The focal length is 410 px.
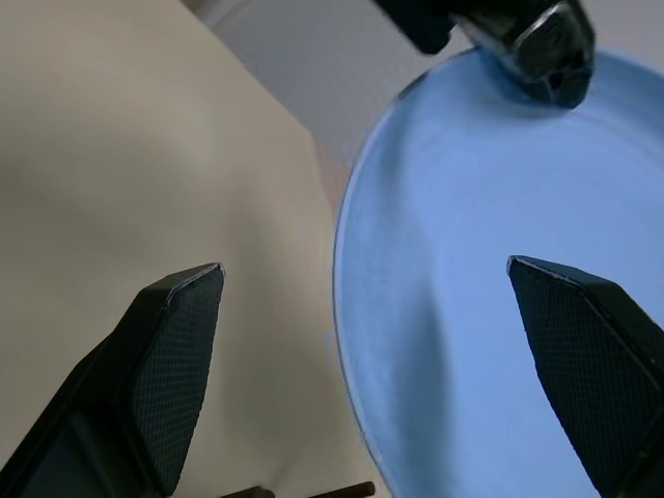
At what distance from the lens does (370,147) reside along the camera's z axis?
12.6 cm

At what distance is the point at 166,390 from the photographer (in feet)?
0.224

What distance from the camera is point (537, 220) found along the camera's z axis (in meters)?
0.148

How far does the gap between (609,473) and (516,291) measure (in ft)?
0.138

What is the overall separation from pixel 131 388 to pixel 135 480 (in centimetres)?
1.7

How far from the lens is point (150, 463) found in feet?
0.207

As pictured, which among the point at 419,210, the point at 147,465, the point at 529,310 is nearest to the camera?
the point at 147,465

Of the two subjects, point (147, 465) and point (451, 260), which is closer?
point (147, 465)

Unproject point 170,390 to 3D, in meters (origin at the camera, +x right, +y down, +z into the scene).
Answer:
(-0.027, 0.024, 0.069)

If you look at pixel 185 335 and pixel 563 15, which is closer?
pixel 185 335

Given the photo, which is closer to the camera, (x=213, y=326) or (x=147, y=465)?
(x=147, y=465)

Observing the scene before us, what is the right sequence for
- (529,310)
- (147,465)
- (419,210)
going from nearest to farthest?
(147,465) < (529,310) < (419,210)

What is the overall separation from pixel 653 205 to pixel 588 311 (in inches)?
4.87

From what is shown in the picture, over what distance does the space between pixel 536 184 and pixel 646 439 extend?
110 mm

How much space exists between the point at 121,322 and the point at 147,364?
11mm

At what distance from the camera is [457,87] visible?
0.151 metres

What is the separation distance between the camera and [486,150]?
149mm

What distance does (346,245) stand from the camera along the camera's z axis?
105 millimetres

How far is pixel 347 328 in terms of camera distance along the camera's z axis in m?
0.104

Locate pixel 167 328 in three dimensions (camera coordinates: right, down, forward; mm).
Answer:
(-27, 13, 69)

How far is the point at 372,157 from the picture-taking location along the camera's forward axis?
12.6 cm

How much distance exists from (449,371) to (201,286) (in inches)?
2.80

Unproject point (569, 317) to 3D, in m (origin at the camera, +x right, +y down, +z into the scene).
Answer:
(0.047, 0.013, 0.078)
